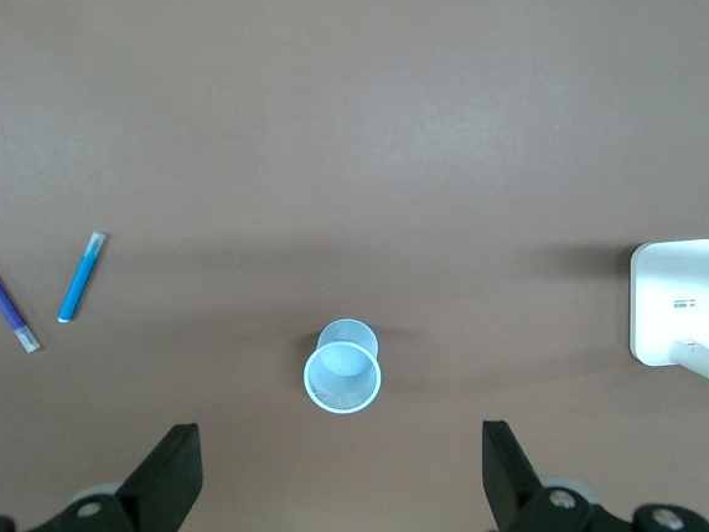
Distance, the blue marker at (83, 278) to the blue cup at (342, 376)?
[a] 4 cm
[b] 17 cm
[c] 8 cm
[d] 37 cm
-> [d]
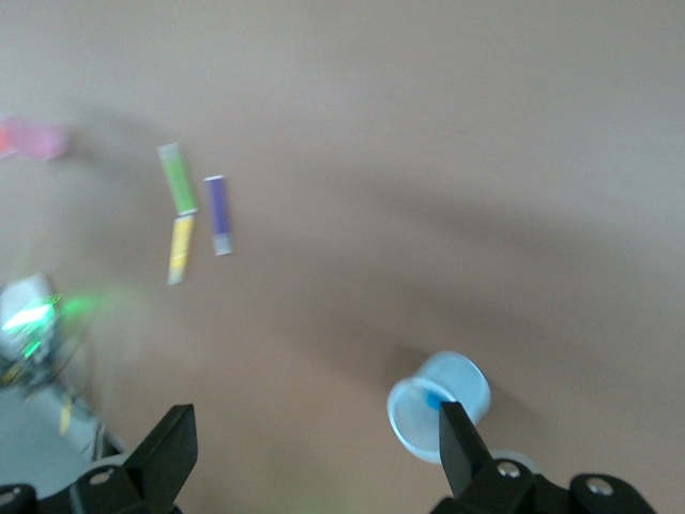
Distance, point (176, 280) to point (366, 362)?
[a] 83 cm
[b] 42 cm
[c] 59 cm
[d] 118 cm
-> [b]
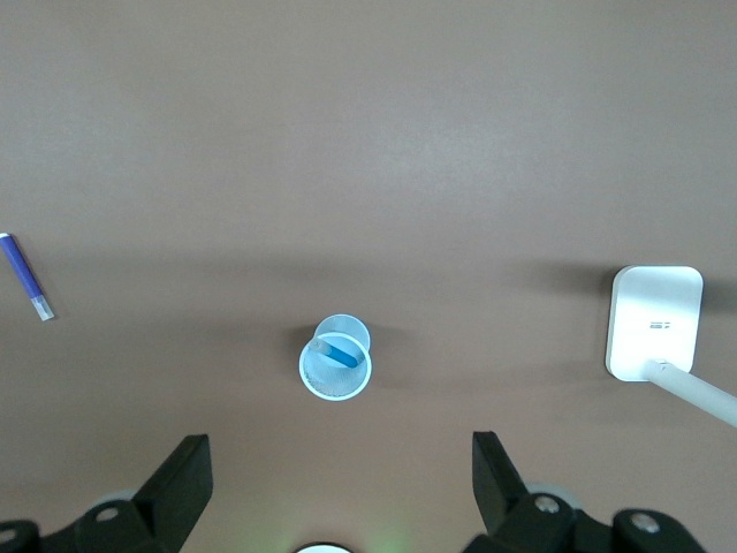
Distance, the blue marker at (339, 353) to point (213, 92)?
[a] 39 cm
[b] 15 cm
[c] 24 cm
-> [a]
